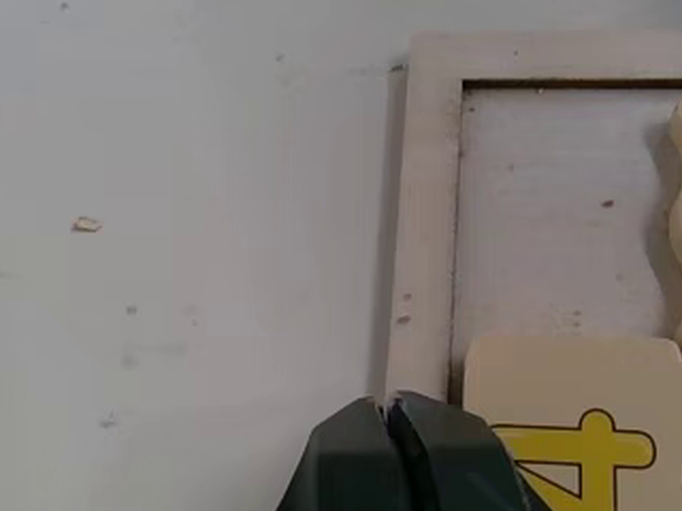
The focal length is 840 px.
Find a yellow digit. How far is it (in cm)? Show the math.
Position in the image: (604, 448)
Endpoints: (500, 426), (615, 486)
Size in the image = sqrt((615 - 500)**2 + (486 - 426)**2) = 130 px
True size ~ 1.5 cm
Distance from the camera = focal length * true size / size in the image = 840 * 1.5 / 130 = 9.7 cm
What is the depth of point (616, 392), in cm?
10.3
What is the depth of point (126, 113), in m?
0.13
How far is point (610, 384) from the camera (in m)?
0.10
